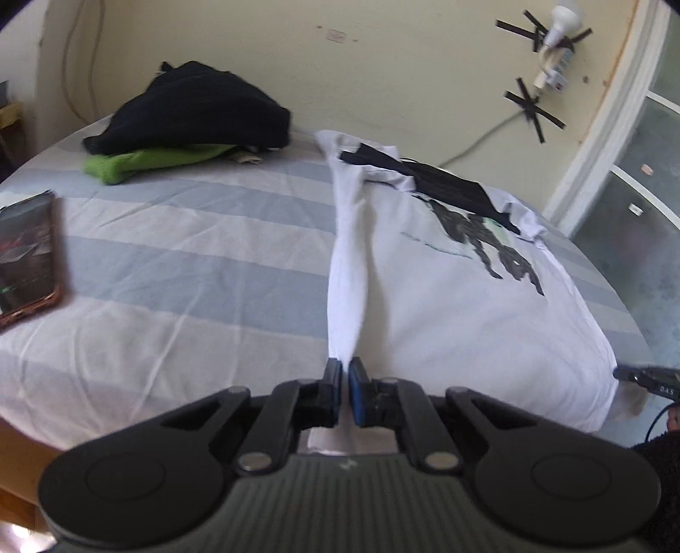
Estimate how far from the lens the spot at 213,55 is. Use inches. Depth: 18.1 inches.
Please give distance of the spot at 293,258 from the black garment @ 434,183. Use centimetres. 31.3 centimetres
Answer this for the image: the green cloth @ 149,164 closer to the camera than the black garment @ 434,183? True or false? true
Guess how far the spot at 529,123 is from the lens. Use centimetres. Its depth is about 61.9 centimetres.
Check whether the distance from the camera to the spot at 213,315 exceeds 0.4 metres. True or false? false
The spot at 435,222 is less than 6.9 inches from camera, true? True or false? false
